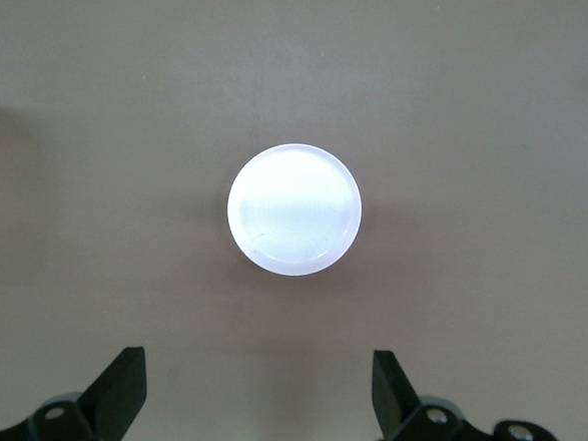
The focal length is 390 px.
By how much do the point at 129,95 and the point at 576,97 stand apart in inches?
23.99

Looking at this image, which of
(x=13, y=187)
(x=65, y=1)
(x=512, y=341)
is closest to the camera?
(x=65, y=1)

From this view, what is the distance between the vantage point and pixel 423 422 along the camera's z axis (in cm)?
10.3

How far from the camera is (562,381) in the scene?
0.61 meters

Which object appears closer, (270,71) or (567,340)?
(270,71)

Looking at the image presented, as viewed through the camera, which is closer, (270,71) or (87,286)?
(270,71)

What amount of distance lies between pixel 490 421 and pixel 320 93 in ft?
1.90

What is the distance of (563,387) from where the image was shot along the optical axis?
614 mm

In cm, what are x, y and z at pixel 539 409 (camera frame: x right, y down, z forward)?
(39.2, 30.2, 62.1)

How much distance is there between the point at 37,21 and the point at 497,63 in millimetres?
615

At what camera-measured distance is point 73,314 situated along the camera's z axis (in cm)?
58.3

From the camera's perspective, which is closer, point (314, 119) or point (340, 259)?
point (314, 119)

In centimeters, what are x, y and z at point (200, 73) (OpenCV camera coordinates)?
(-12.5, -19.8, 51.7)

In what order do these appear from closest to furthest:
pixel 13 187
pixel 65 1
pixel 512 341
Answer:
pixel 65 1, pixel 13 187, pixel 512 341

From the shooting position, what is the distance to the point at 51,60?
511 mm

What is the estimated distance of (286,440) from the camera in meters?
0.63

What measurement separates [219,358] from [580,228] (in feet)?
1.87

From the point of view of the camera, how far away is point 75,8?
1.636ft

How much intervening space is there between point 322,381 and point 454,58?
50.7 cm

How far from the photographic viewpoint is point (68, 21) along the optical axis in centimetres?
50.2

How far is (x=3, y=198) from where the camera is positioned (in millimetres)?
547

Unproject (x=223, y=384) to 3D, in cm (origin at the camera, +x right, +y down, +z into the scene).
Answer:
(-11.1, 25.8, 60.9)

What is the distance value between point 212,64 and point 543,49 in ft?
1.45
